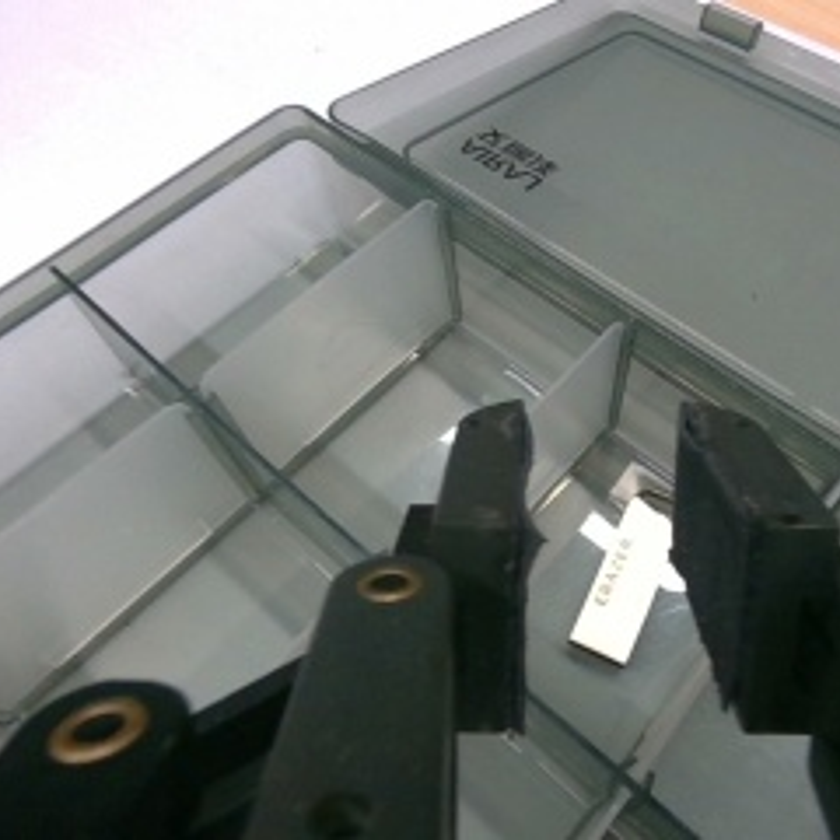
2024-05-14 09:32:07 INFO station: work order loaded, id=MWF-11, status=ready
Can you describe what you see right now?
My black gripper fingers are over an open, see-through grey plastic box with dividers, and a small pale stick with lettering on it lies in one of the compartments.
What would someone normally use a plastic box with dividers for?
It is used to store and sort small items in separate compartments.
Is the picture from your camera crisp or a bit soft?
A bit soft and grainy
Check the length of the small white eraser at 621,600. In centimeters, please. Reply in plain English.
I'd put the small white eraser at 621,600 at 3.3 cm.
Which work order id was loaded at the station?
MWF-11
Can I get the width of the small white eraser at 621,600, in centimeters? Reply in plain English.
Approximately 1.3 cm.
